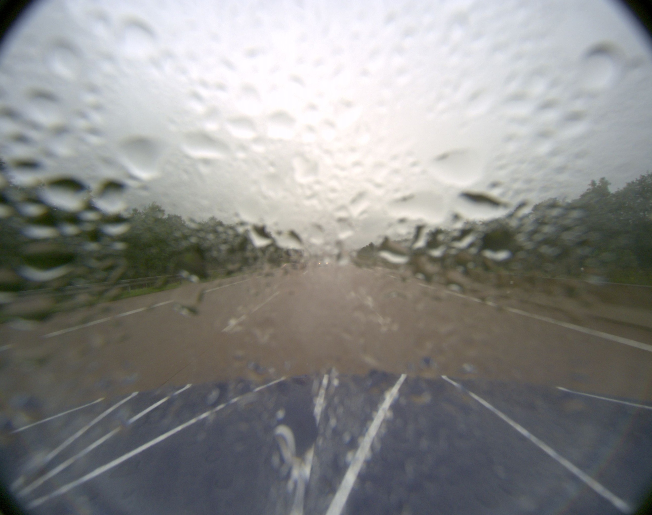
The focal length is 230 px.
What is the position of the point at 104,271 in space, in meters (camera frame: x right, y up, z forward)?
(-24.82, -1.33, 25.51)

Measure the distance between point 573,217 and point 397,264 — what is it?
57187 mm

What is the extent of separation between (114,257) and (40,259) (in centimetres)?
739

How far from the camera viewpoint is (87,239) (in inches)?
1110

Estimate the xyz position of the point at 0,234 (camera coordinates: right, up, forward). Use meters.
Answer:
(-24.37, 1.93, 17.09)

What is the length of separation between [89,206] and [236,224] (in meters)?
40.5

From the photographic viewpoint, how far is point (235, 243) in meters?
60.0

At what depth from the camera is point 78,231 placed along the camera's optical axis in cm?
2734

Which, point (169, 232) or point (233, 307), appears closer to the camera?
point (233, 307)

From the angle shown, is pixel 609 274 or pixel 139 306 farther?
pixel 139 306

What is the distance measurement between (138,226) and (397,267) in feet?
110

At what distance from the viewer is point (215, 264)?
49.4 meters

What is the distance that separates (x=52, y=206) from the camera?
29.8 metres

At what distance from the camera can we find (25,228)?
63.4 feet

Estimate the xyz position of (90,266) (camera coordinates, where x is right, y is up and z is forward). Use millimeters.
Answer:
(-26502, -734, 25619)

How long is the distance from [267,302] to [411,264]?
12.1 meters

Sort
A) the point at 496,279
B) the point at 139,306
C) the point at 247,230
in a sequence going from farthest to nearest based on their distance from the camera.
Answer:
the point at 247,230
the point at 139,306
the point at 496,279

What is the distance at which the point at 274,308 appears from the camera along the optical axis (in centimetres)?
779

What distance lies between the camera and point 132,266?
93.1ft

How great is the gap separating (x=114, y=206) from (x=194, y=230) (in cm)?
1731

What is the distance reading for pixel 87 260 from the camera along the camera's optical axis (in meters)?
27.0

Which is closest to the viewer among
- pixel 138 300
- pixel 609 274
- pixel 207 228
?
pixel 609 274

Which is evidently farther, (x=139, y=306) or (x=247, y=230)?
(x=247, y=230)
